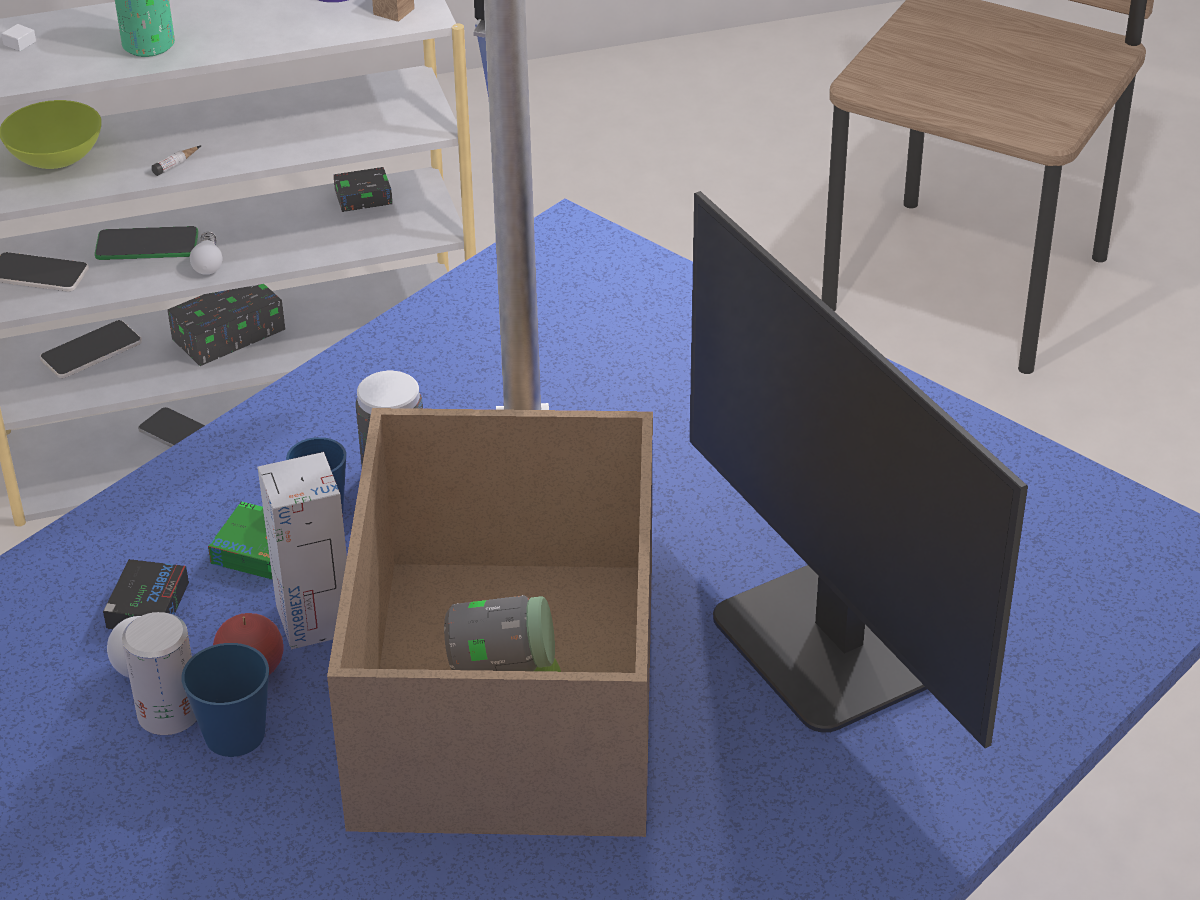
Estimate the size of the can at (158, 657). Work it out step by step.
Actual size ≈ 13.2 cm
Endpoints: (150, 613), (172, 734)
Size in the image = √((172 - 150)² + (734 - 613)²) = 123 px
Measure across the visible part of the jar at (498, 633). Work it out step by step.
Actual size ≈ 11.0 cm
Endpoints: (444, 633), (553, 633)
Size in the image = 553 - 444 = 109 px
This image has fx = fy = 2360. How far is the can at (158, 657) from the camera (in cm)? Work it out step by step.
Depth = focal length × actual size / size in the image = 2360 × 13.2 / 123 = 253.3 cm
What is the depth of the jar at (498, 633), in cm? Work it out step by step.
Depth = focal length × actual size / size in the image = 2360 × 11.0 / 109 = 238.2 cm
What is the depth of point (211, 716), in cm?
238.5
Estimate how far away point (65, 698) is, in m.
2.50
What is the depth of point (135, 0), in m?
3.39
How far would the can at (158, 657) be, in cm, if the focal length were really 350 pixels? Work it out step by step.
Depth = focal length × actual size / size in the image = 350 × 13.2 / 123 = 37.6 cm
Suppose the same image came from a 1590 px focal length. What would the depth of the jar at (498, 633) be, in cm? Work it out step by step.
Depth = focal length × actual size / size in the image = 1590 × 11.0 / 109 = 160.5 cm
